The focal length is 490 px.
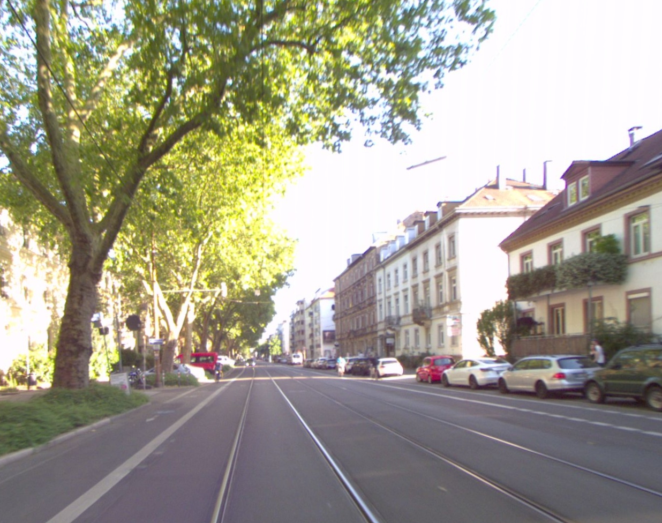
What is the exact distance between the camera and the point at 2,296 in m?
29.0

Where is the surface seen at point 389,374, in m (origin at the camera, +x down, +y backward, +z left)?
(8.57, -37.15, -4.21)

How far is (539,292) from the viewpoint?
88.8 ft

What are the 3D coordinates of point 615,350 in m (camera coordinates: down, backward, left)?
(3.87, -21.99, -11.49)

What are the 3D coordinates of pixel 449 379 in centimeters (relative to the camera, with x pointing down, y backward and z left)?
(590, -2469, -569)

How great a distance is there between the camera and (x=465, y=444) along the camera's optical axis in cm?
888

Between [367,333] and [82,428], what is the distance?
186ft

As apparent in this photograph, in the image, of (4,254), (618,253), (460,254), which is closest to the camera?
(618,253)

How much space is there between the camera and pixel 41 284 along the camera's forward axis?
3489 centimetres

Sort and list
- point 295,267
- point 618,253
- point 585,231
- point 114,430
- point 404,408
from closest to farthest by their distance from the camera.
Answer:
point 114,430, point 404,408, point 618,253, point 585,231, point 295,267

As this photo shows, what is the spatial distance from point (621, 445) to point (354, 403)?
8.76 m

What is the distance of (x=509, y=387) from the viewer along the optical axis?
1924 centimetres

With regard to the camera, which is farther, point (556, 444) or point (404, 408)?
point (404, 408)

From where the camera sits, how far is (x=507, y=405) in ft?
53.2

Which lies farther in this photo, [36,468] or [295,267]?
[295,267]

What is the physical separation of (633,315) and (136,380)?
966 inches

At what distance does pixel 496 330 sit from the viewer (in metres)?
30.7

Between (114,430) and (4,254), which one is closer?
(114,430)

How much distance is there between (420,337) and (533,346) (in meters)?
20.9

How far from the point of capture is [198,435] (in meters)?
9.90

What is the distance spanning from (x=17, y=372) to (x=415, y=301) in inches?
1408

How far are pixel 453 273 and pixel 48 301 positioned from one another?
32336 mm

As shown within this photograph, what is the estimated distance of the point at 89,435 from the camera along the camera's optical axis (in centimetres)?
1030
